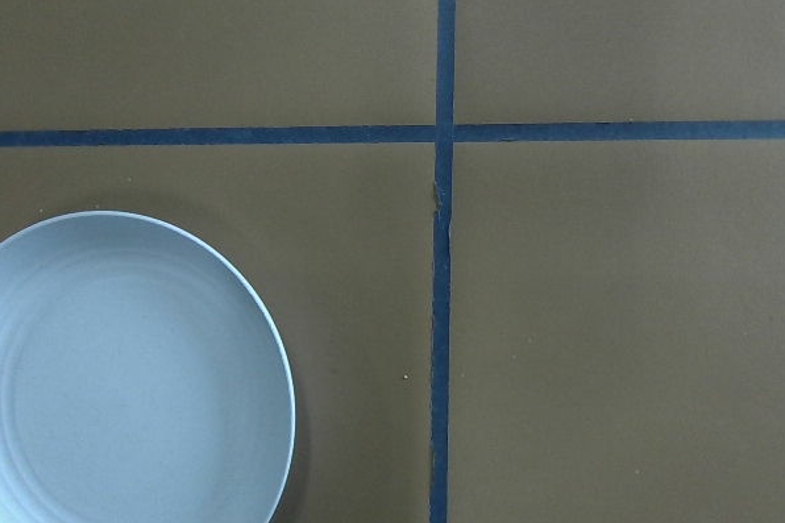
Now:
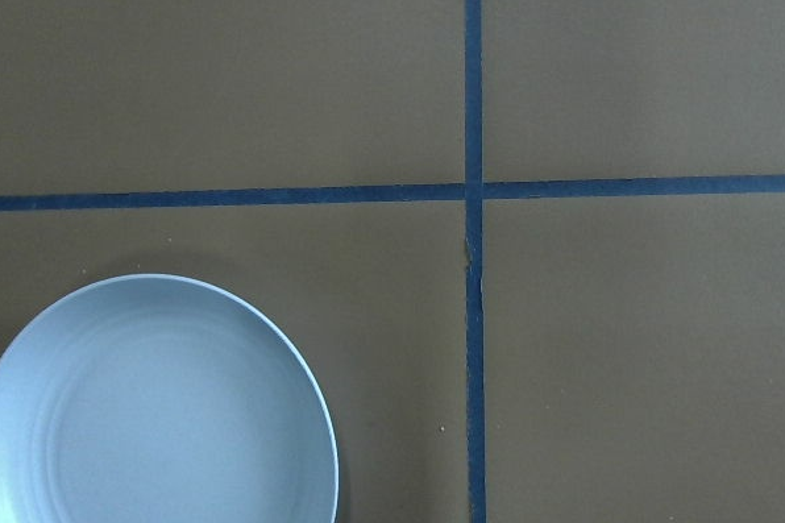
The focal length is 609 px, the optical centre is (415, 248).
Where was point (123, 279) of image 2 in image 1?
[78, 217]
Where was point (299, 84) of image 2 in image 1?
[265, 18]
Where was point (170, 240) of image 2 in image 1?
[130, 179]
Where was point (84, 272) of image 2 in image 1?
[42, 210]
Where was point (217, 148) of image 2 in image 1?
[180, 83]
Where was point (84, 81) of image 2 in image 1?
[43, 11]
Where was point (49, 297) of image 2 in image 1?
[6, 236]
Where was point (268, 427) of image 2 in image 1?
[227, 372]
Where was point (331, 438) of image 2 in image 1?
[289, 383]
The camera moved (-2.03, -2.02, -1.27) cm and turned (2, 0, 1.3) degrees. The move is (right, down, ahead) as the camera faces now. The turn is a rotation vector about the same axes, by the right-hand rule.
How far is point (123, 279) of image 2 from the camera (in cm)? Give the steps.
Same point in image 1: (78, 217)
Lens distortion: small
With the camera's turn undone = (78, 217) rotated by (-2, 0, -1.3) degrees = (78, 246)
Parallax in x = 78 - 123 = -45 px
Pixels from centre = 78 - 415 = -337 px
Depth = (focal length * move right - pixels from centre * move ahead) / parallax = (609 * (-2.03) - (-337) * (-1.27)) / (-45) = (-1236.27 - 427.99) / (-45) = -1664.26 / (-45) = 37.0 cm
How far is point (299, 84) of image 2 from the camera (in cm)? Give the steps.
Same point in image 1: (265, 18)
Lens distortion: small
With the camera's turn undone = (265, 18) rotated by (-2, 0, -1.3) degrees = (262, 45)
Parallax in y = 45 - 84 = -39 px
Pixels from centre = 45 - 248 = -203 px
Depth = (focal length * move down - pixels from centre * move ahead) / parallax = (609 * (-2.02) - (-203) * (-1.27)) / (-39) = (-1230.18 - 257.81) / (-39) = -1487.99 / (-39) = 38.2 cm
